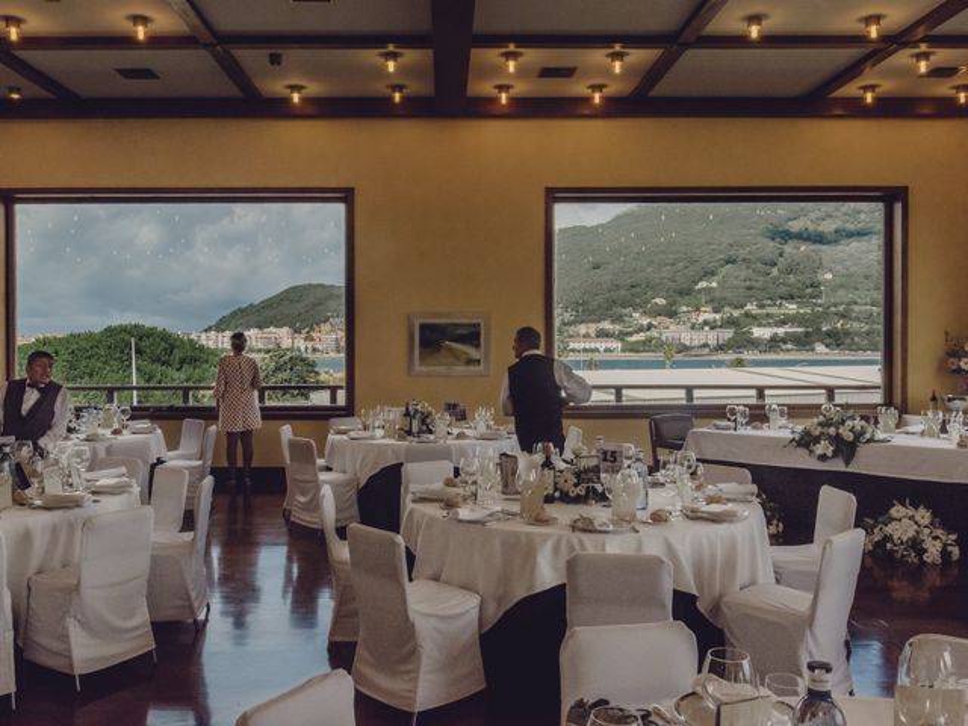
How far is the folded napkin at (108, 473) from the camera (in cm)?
582.6
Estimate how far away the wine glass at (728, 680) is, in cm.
183.2
